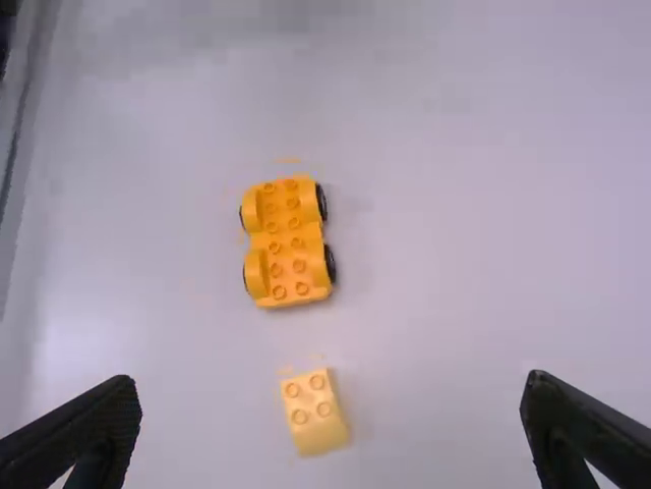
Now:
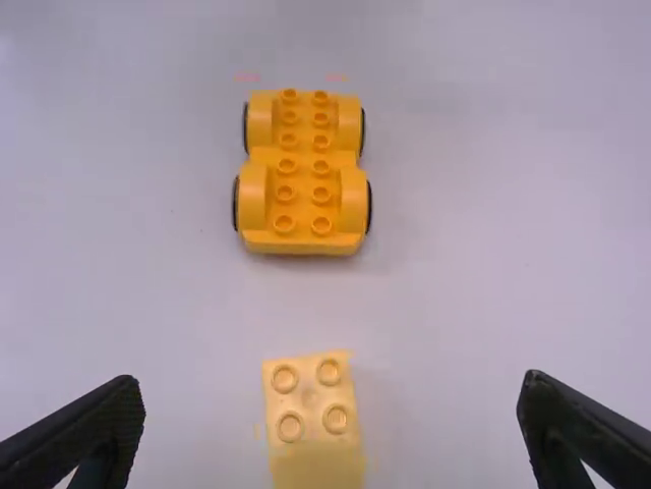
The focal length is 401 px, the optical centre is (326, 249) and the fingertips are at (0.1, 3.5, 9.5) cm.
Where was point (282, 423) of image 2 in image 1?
[294, 415]
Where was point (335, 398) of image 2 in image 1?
[322, 397]
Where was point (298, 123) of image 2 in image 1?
[276, 211]
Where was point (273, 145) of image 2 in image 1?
[262, 231]
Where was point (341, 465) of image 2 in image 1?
[331, 432]
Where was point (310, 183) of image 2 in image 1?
[290, 258]
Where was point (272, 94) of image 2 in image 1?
[256, 191]
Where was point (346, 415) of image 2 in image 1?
[329, 405]
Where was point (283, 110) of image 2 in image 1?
[264, 203]
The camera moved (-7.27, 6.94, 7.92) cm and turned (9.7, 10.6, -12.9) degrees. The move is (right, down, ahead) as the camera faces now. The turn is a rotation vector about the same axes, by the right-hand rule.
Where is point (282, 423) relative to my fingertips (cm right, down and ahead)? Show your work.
Match in image 1: (294, 415)
Lens distortion: small
Corrected for the turn = (294, 415) rotated by (-9.7, -10.6, 12.9) degrees = (161, 488)
Disparity in x = 161 - 282 = -121 px
Pixels from centre = 161 - 326 = -165 px
Depth = (focal length * move right - pixels from centre * move ahead) / disparity = (401 * (-7.27) - (-165) * 7.92) / (-121) = (-2915.27 - (-1306.8)) / (-121) = -1608.47 / (-121) = 13.3 cm
Right of the camera = (x - centre x) * depth / focal length = (282 - 326) * 13.3 / 401 = -1.5 cm
Down from the camera = (y - centre y) * depth / focal length = (423 - 249) * 13.3 / 401 = 5.8 cm
Offset = (right, down, depth) - fingertips = (-1.5, 5.8, 13.3) - (0.1, 3.5, 9.5) = (-1.6, 2.3, 3.8) cm
Would the fingertips close on that exact spot? no
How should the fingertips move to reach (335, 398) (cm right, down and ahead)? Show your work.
Match in image 1: (322, 397)
Lens distortion: small
Corrected for the turn = (322, 397) rotated by (-9.7, -10.6, 12.9) degrees = (198, 471)
Disparity in x = 198 - 335 = -137 px
Pixels from centre = 198 - 326 = -128 px
Depth = (focal length * move right - pixels from centre * move ahead) / disparity = (401 * (-7.27) - (-128) * 7.92) / (-137) = (-2915.27 - (-1013.76)) / (-137) = -1901.51 / (-137) = 13.9 cm
Right of the camera = (x - centre x) * depth / focal length = (335 - 326) * 13.9 / 401 = 0.3 cm
Down from the camera = (y - centre y) * depth / focal length = (398 - 249) * 13.9 / 401 = 5.2 cm
Offset = (right, down, depth) - fingertips = (0.3, 5.2, 13.9) - (0.1, 3.5, 9.5) = (0.2, 1.7, 4.4) cm
Would the fingertips close on that exact spot? no
